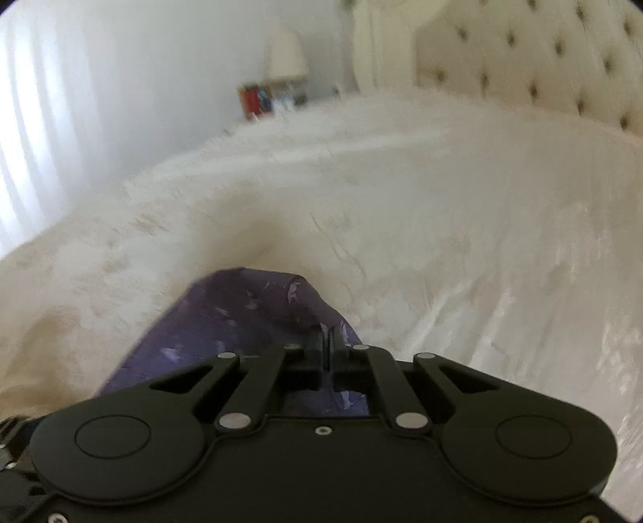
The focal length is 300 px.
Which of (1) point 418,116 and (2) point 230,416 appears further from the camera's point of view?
(1) point 418,116

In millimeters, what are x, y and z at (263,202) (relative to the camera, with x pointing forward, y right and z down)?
(350, -75, -80)

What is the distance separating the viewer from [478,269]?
232 mm

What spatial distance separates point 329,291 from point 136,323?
16.4cm

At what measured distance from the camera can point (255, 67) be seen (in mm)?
1194

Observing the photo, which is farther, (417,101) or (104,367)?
(417,101)

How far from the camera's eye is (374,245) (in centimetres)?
26.8

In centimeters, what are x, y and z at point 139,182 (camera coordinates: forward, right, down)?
(47.2, -35.1, -16.2)

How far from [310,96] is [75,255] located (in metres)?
1.26

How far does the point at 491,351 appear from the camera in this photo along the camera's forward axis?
0.17m

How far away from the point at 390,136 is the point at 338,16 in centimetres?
92.6

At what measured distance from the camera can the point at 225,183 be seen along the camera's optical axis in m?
0.41

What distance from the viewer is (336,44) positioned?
40.80 inches

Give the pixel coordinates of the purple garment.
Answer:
(241, 318)

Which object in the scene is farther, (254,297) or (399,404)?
(254,297)

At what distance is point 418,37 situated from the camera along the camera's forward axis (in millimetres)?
743

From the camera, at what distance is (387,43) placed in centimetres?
83.6

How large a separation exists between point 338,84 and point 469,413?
4.588 ft
